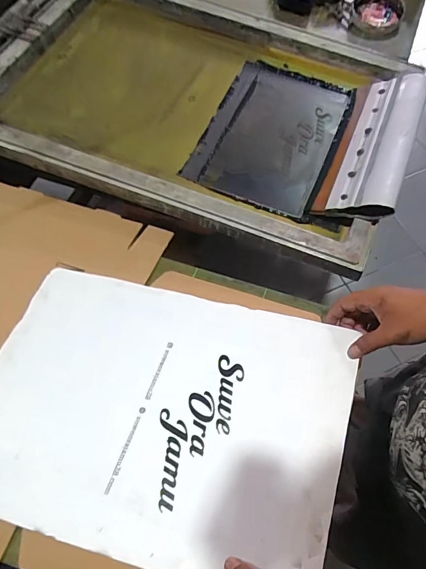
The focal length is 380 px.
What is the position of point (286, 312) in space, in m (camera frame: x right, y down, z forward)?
(0.092, 0.040, 0.475)

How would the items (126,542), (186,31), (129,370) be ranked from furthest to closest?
(186,31)
(129,370)
(126,542)

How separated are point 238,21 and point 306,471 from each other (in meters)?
0.784

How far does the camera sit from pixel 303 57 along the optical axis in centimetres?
77.7

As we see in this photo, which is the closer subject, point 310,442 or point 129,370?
point 310,442

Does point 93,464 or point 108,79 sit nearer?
point 93,464

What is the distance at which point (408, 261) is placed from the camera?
68.87 inches

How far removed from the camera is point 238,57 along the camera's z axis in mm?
792

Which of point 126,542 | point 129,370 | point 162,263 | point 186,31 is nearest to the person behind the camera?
point 126,542

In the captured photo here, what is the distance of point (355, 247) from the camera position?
52.7cm

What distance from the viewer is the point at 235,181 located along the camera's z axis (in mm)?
638

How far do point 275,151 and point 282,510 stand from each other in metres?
0.544

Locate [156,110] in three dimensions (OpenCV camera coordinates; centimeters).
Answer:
(-9.1, -28.2, 73.5)

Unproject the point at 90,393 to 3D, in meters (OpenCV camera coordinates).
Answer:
(-0.139, 0.129, 0.441)

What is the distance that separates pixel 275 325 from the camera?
0.456 meters

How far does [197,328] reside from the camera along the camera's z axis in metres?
0.470

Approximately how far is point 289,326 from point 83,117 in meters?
0.497

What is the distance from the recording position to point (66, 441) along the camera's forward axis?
41.0cm

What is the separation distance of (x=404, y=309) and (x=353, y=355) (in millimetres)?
75

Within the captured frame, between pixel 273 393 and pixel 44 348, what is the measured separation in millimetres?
278

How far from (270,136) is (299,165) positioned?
67 millimetres

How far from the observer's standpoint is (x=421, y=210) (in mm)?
1772

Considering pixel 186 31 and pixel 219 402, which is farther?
pixel 186 31
